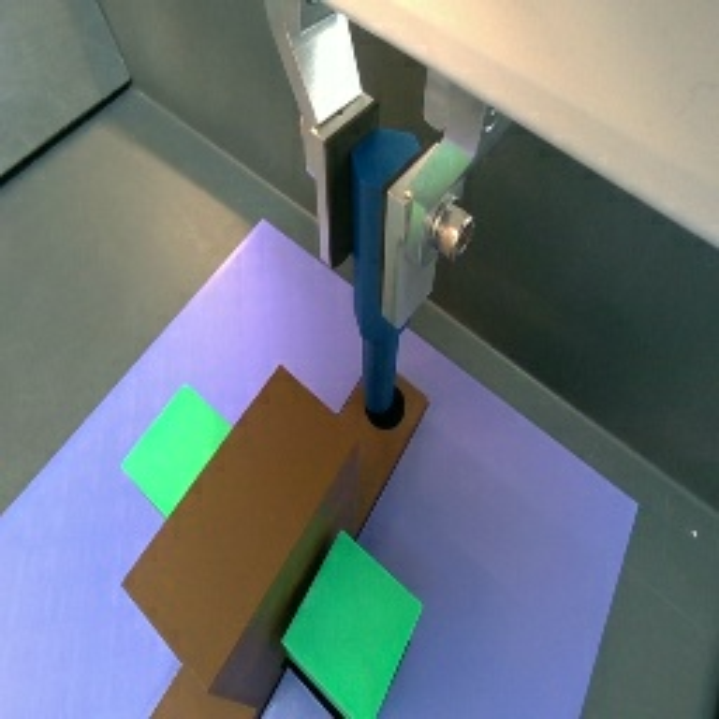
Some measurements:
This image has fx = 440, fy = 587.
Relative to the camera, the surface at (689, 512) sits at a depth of 25.4 cm.
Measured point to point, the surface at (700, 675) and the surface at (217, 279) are 29.7 cm apart.
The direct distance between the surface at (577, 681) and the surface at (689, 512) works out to 14.1 cm.
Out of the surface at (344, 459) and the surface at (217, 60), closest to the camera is the surface at (344, 459).
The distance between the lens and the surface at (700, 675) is 22.1 cm.
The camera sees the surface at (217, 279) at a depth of 24.8 cm.
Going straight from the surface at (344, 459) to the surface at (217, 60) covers 29.9 cm.
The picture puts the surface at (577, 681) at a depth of 16.9 cm.
